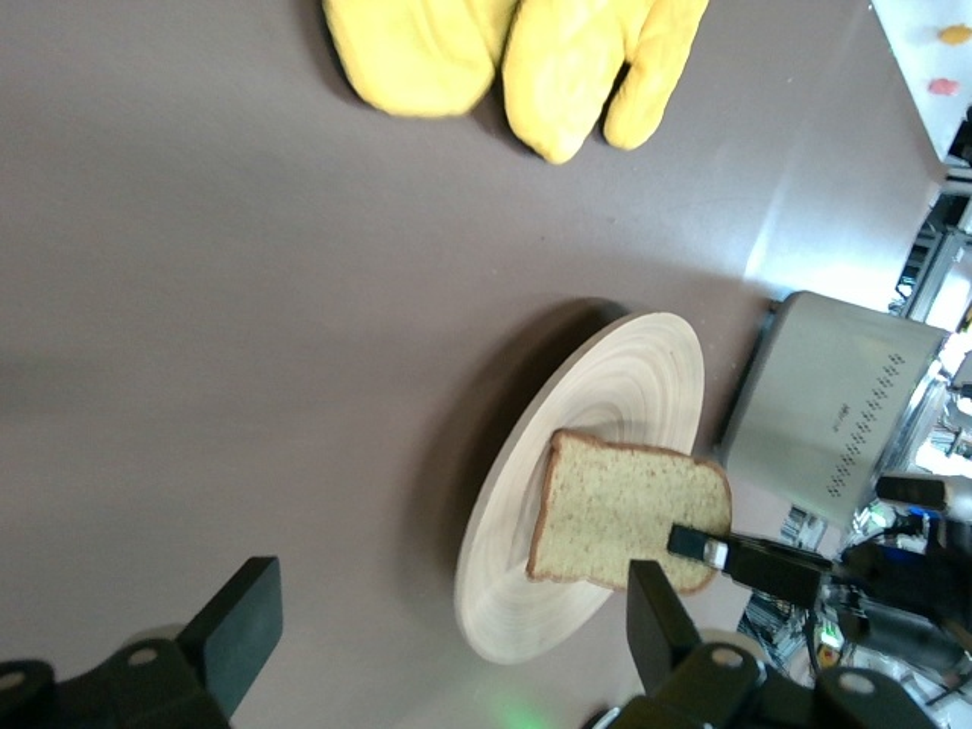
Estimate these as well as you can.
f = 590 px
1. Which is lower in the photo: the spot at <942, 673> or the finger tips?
the spot at <942, 673>
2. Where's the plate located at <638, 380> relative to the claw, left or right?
right
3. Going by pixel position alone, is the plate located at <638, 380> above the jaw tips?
yes
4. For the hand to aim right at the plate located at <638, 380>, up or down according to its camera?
up
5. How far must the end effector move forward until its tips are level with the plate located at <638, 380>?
roughly 31.4 centimetres
